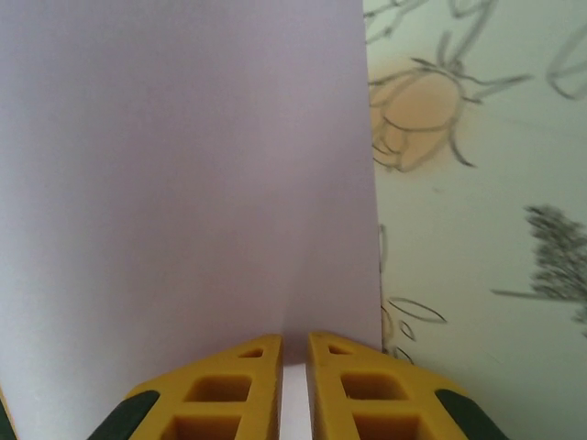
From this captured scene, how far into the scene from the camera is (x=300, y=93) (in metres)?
0.072

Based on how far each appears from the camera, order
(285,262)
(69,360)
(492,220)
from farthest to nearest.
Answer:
(69,360), (285,262), (492,220)

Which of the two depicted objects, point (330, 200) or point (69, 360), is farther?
point (69, 360)

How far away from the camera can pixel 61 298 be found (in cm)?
10.2

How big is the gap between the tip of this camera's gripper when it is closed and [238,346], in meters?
0.018

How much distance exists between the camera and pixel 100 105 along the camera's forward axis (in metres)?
0.083

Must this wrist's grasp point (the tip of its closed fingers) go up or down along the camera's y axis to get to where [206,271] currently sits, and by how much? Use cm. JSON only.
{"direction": "up", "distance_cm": 2.1}

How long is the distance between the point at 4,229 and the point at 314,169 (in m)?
0.086

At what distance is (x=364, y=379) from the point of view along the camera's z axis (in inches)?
2.84

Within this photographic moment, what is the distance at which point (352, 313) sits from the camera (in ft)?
0.268

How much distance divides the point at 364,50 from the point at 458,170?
2.7 centimetres

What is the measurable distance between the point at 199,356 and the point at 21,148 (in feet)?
0.228

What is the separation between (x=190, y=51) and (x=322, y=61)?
2.9 centimetres

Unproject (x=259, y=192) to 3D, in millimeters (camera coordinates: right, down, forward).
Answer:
(-8, -6, 82)

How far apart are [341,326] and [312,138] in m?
0.043

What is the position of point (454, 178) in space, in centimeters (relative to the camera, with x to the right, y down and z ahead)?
(2.8, -0.7, 6.2)

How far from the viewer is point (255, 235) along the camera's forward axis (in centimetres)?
8.6

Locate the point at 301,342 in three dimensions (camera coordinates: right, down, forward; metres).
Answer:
(0.002, 0.031, 0.090)

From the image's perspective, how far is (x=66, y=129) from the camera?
0.282 feet

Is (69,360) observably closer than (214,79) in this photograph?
No

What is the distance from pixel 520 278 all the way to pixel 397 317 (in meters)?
0.025

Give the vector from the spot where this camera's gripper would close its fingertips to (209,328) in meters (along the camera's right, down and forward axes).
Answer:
(-0.023, -0.005, 0.002)

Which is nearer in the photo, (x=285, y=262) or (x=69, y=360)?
(x=285, y=262)

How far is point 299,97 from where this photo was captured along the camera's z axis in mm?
72

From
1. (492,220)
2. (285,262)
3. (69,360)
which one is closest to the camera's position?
(492,220)

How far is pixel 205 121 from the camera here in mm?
81

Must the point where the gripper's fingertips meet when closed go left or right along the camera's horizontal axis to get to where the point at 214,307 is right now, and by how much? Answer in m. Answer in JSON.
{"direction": "left", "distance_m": 0.021}
